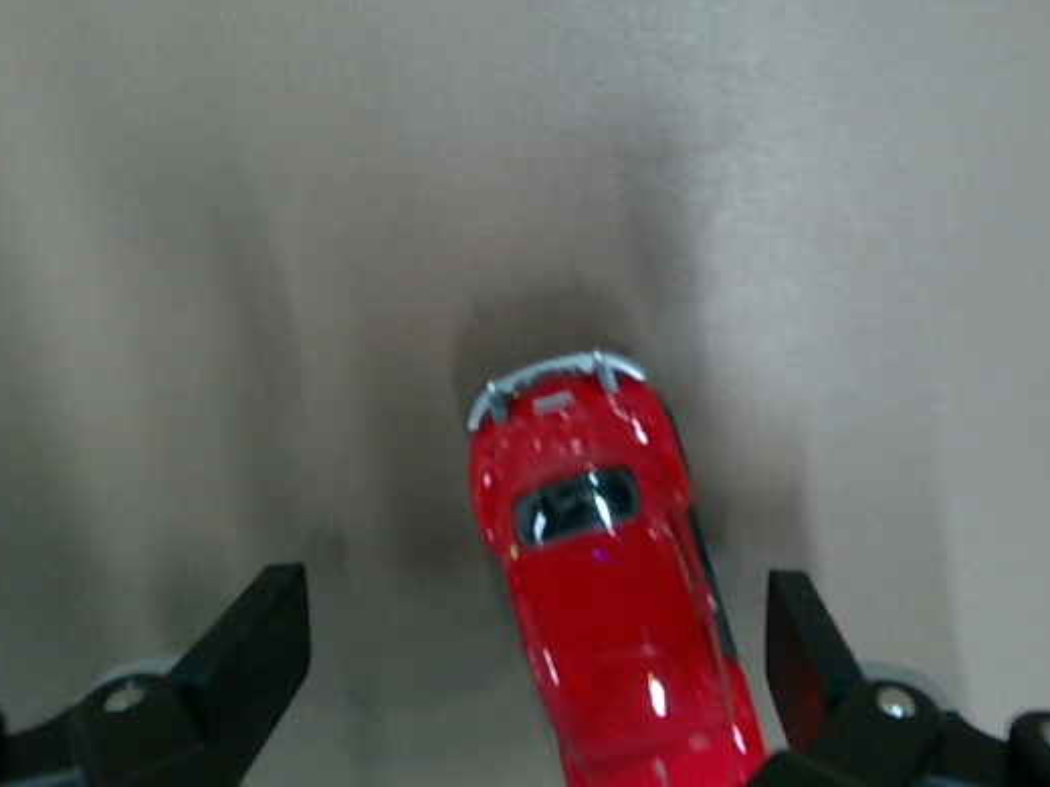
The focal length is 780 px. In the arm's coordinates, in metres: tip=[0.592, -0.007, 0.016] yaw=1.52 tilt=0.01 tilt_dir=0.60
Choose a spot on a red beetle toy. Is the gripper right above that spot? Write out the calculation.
Red beetle toy: pixel (612, 616)
Where the gripper would land: (545, 590)
Gap right in the picture: about 0.014 m
Gap up in the picture: about 0.002 m
Picture right, in the arm's axes = (cos(yaw), sin(yaw)) = (cos(1.52), sin(1.52)) = (0.051, 0.999)
Picture up, in the arm's axes = (-sin(yaw), cos(yaw)) = (-0.999, 0.051)
Move = gap right * picture right + gap up * picture up = 0.014 * (0.051, 0.999) + 0.002 * (-0.999, 0.051) = (-0.001, 0.014) m
New position = tip + move = (0.592, -0.007) + (-0.001, 0.014) = (0.591, 0.007) m
Length of the move = sqrt((-0.001)^2 + 0.014^2) = 0.014 m
Lined up (within 0.02 m)? 0.014 < 0.02, so yes
